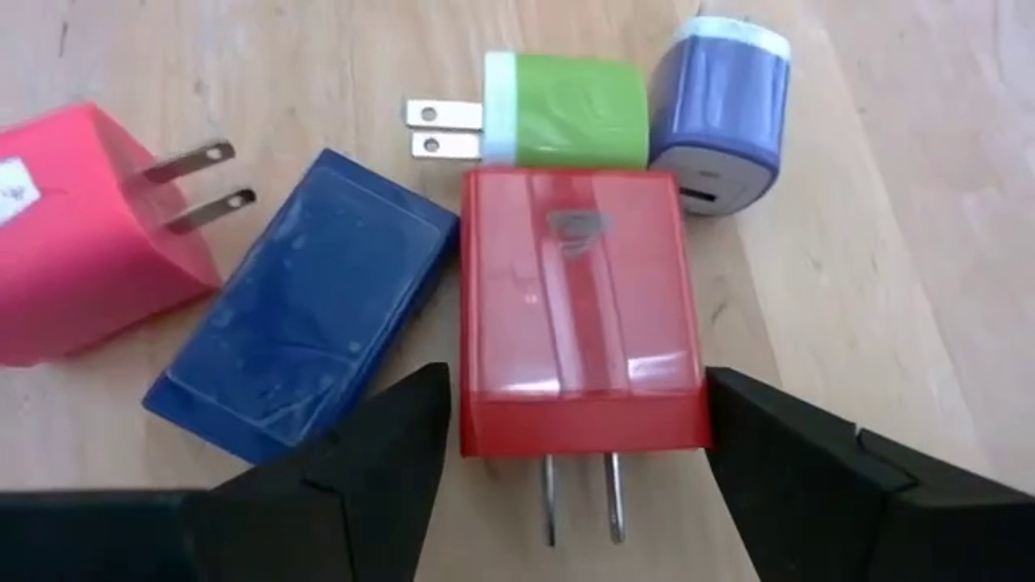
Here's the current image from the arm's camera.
Keeping the blue block seen at (x=308, y=324) where it is, which way must the red plug block seen at (x=584, y=307) be moved to reach it, right or left? -> Left.
Does the blue block seen at (x=308, y=324) have a width below 0.022 meters? -> No.
